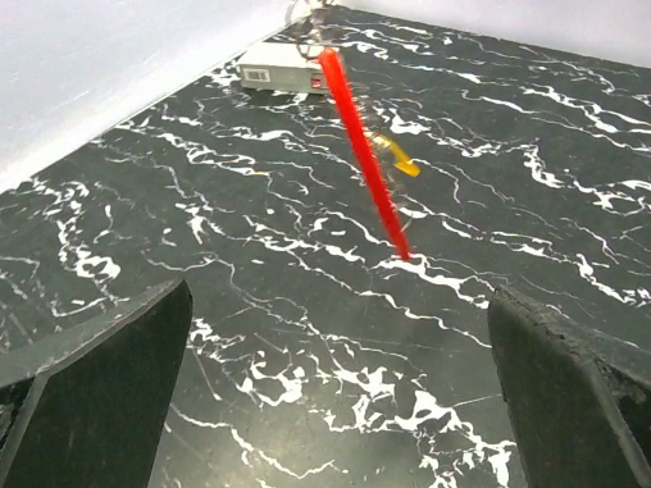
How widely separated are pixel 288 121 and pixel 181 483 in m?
0.38

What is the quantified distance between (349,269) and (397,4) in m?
0.55

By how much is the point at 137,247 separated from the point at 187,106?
0.23 meters

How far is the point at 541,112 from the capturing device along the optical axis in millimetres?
506

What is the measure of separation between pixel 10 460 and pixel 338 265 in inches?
12.59

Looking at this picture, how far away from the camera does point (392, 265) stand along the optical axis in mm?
381

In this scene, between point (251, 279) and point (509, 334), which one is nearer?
point (509, 334)

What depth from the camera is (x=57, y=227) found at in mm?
460

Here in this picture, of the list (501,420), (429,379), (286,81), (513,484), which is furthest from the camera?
(286,81)

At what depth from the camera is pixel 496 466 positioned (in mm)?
271

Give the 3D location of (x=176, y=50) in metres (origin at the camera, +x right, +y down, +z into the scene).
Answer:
(-0.190, -0.246, 0.639)

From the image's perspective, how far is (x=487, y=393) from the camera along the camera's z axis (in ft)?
0.99

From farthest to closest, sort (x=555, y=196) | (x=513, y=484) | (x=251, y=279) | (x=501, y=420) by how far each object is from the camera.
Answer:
(x=555, y=196), (x=251, y=279), (x=501, y=420), (x=513, y=484)

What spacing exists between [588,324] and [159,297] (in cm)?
29.4

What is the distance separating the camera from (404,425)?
29.4 centimetres

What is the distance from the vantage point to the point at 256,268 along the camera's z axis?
0.40 meters

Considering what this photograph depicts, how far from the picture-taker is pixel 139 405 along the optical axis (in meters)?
0.12

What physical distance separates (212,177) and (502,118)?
29.8 cm

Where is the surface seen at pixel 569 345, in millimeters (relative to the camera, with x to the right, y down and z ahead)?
(47, 20, 96)

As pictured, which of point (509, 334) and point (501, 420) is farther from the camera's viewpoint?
point (501, 420)

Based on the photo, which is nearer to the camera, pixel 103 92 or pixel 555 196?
pixel 555 196

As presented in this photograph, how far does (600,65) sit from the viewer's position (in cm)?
55.9

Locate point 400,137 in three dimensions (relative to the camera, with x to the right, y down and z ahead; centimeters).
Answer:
(7.5, -10.7, 50.1)
